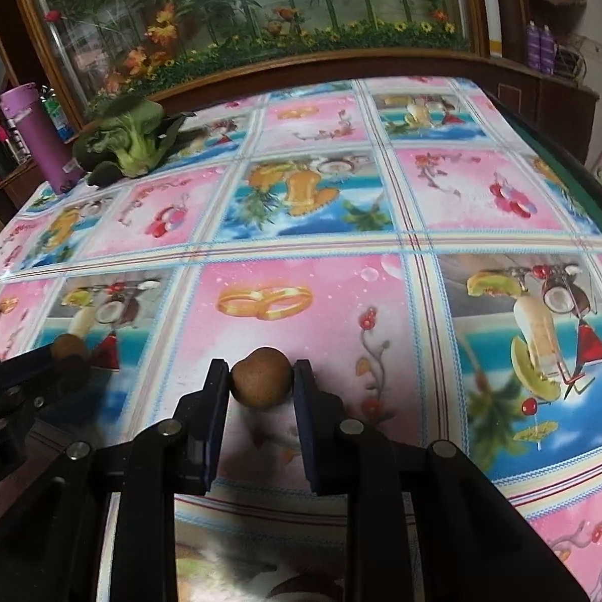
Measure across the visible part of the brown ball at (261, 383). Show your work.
Actual size: about 2.4 cm
Edges: (261, 347), (261, 407)
Size in pixels = 407 - 347 = 60 px
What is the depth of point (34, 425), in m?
0.14
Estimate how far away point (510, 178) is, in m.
0.19
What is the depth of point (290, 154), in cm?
28.2
